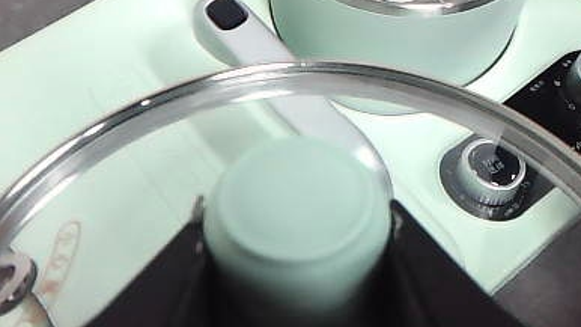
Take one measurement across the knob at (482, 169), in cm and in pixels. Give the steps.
Real size ~ 3.2 cm
Endpoints: (459, 158), (518, 188)
Size in pixels = sqrt((518 - 459)**2 + (188 - 158)**2) = 66 px
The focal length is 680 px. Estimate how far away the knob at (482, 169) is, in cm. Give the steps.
Distance from the camera = focal length * real size / size in pixels = 680 * 3.2 / 66 = 33.0 cm
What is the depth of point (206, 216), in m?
0.10
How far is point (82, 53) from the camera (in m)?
0.38
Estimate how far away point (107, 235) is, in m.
0.32
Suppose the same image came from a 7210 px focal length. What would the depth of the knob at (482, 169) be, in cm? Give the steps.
Distance from the camera = focal length * real size / size in pixels = 7210 * 3.2 / 66 = 349.6 cm
